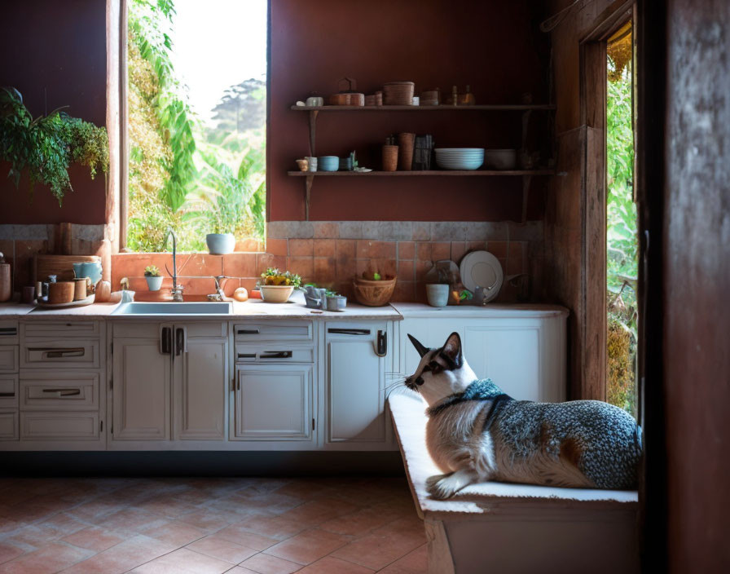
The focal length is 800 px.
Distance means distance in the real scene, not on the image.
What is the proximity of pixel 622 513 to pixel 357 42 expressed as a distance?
370 centimetres

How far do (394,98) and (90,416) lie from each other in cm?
270

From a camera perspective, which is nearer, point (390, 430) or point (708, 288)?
point (708, 288)

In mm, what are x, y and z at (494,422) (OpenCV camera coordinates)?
(458, 478, 2824)

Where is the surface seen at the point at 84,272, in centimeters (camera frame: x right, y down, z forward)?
(-178, -9, 509)

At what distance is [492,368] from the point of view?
4.78 meters

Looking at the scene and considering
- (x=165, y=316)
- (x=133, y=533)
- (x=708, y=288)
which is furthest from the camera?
(x=165, y=316)

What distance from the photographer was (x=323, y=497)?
444 cm

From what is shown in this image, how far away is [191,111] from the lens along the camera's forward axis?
5.58 m

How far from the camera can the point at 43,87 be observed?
205 inches

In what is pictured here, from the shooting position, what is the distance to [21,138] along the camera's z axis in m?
4.78

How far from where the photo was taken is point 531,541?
267 cm

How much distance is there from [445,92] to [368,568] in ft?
10.3

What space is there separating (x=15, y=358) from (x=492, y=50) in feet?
11.6

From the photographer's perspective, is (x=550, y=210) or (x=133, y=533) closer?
(x=133, y=533)

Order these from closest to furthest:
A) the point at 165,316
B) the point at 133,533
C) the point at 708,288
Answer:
the point at 708,288 → the point at 133,533 → the point at 165,316

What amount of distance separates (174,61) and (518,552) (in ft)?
13.8

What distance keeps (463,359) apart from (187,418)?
7.34ft

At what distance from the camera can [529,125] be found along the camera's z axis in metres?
5.32

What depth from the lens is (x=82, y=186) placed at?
17.3 feet

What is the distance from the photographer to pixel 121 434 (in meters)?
4.69

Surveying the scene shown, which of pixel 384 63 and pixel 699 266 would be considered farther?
pixel 384 63

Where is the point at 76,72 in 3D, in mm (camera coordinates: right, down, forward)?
(-1872, -1390, 5211)
